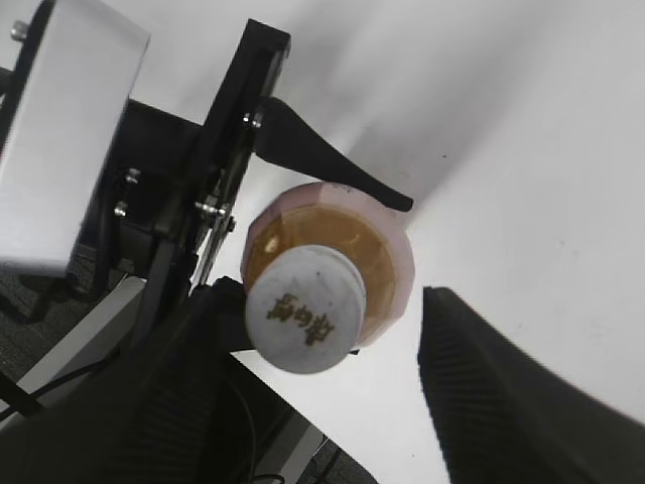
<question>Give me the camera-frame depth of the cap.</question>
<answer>roughly 4.5 inches</answer>
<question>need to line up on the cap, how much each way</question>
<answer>left 0.2 inches / up 0.3 inches</answer>
